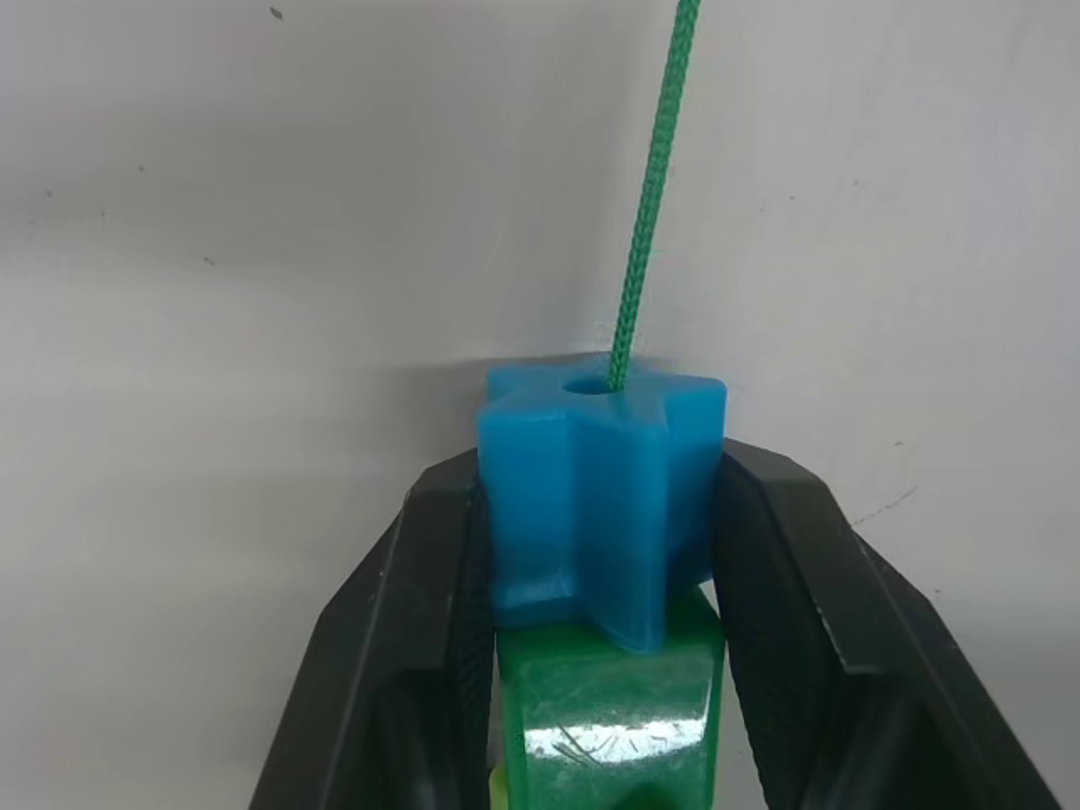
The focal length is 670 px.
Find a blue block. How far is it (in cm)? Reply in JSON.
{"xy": [598, 480], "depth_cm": 7.7}
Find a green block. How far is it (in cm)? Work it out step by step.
Position in the image: (613, 729)
Edges: (503, 700), (719, 700)
Apparent size = 719 - 503 = 216 px
Real size ~ 2.8 cm
Distance = focal length * real size / apparent size = 670 * 2.8 / 216 = 8.7 cm
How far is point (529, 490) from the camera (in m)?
0.080
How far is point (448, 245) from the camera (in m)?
0.098
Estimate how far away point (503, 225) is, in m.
0.098
